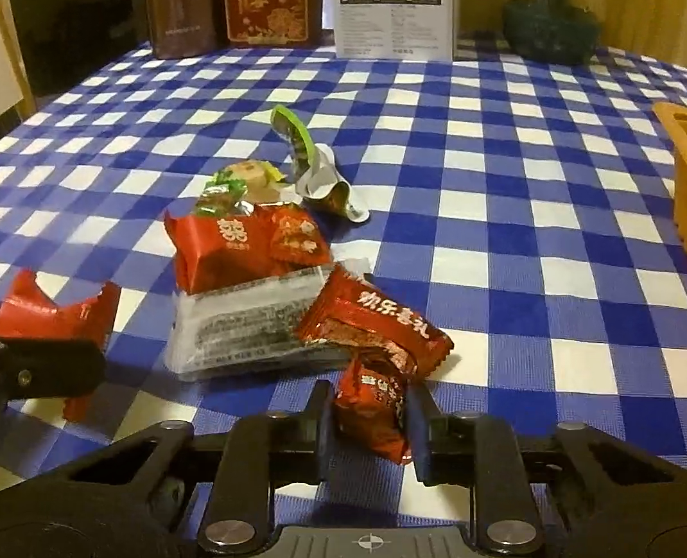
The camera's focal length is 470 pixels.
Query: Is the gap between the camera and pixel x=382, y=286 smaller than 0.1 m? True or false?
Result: false
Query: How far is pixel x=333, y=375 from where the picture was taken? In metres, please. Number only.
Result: 0.186
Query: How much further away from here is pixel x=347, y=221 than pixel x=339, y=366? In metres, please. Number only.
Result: 0.077
